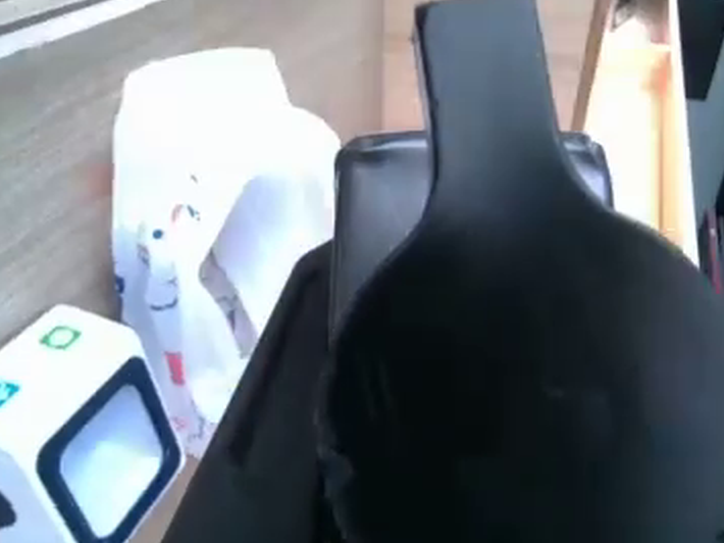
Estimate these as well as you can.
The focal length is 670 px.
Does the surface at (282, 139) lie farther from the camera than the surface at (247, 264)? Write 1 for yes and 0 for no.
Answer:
0
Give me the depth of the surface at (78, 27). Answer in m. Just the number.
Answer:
0.356
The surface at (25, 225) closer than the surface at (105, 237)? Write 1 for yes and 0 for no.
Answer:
1
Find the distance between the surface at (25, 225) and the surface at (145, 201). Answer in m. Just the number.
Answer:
0.065
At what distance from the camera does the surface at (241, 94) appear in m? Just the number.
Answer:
0.403
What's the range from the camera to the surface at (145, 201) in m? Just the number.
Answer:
0.386
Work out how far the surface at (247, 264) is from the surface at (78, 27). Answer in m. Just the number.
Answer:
0.240
